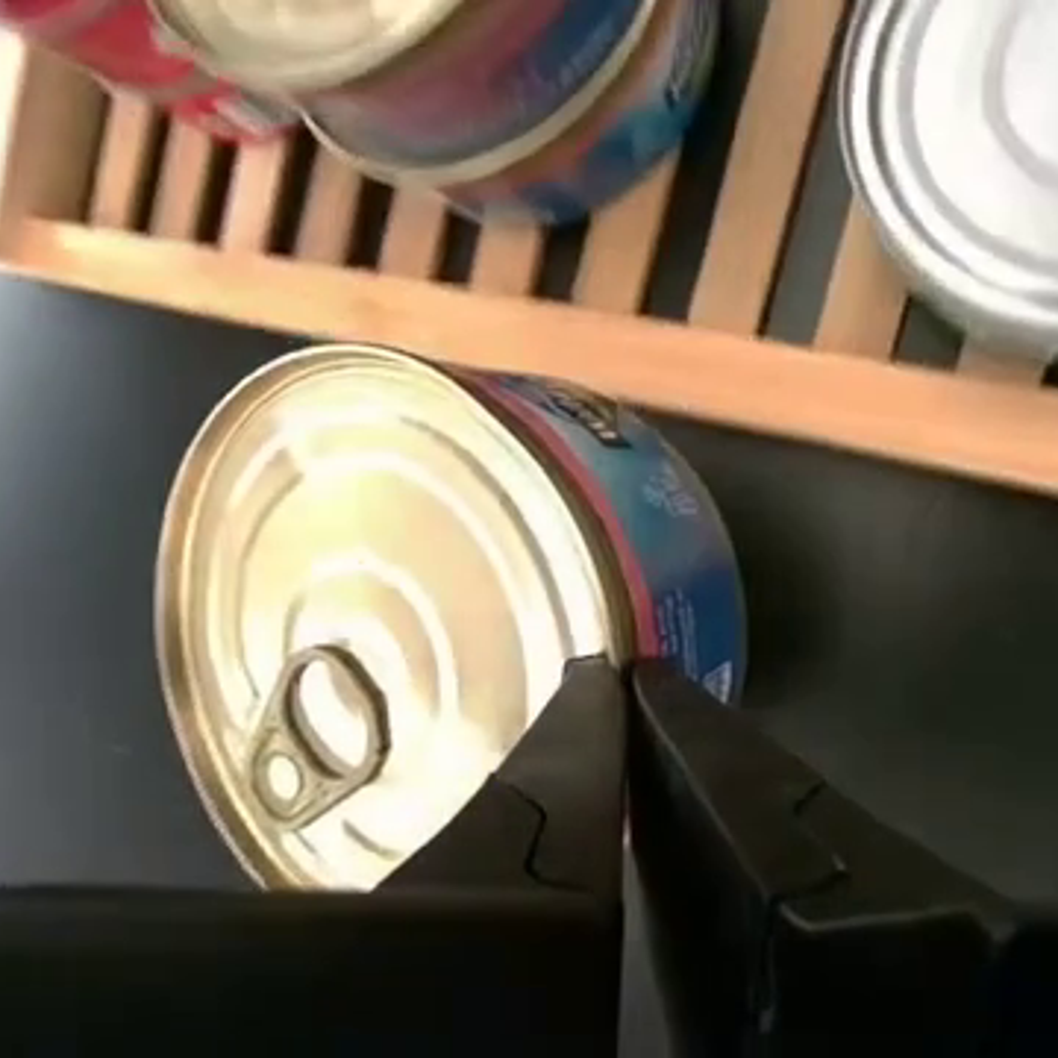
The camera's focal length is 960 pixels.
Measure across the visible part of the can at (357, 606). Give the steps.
True size ≈ 8.2 cm
Endpoints: (169, 704), (665, 447)
Size in the image = √((665 − 169)² + (704 − 447)²) = 559 px
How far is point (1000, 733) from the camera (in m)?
0.18
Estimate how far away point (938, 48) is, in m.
0.14
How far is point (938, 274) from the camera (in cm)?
14.5
